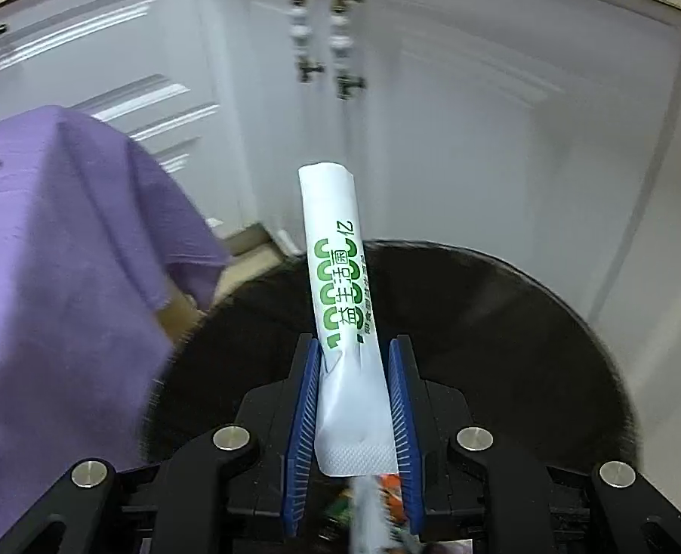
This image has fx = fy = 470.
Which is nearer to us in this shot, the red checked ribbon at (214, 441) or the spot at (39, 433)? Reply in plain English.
I can't spot any red checked ribbon.

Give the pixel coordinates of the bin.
(505, 321)

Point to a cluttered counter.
I can't answer that: there isn't a cluttered counter in the photo.

